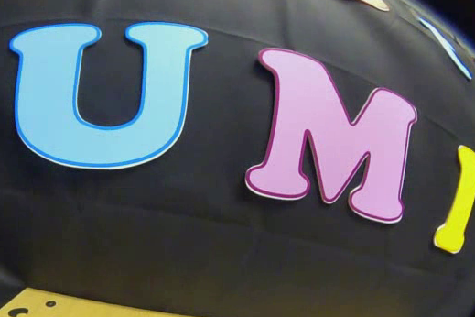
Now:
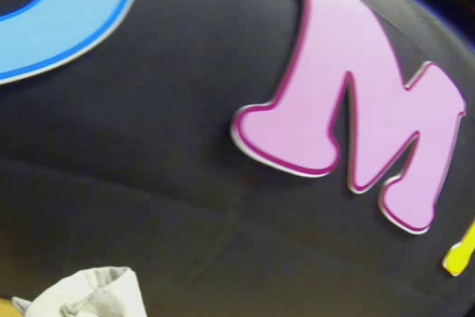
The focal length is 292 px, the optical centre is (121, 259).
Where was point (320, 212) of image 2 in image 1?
[311, 218]
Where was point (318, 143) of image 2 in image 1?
[295, 179]
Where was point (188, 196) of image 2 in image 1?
[228, 222]
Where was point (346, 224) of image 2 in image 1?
[332, 224]
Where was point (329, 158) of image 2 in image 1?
[304, 187]
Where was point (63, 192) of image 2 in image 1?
[161, 226]
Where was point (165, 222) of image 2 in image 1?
[218, 238]
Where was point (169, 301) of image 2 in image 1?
[225, 295]
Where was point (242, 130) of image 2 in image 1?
[250, 181]
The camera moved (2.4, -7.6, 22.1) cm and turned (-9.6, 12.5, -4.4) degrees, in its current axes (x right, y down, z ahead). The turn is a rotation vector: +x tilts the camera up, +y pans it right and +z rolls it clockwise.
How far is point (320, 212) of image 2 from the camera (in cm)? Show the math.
Match in image 1: (311, 218)
Lens distortion: too large to triangulate
Depth by eye ≈ 25.7 cm
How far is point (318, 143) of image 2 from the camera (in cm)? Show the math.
Match in image 1: (295, 179)
Lens distortion: too large to triangulate
Depth by eye ≈ 20.4 cm
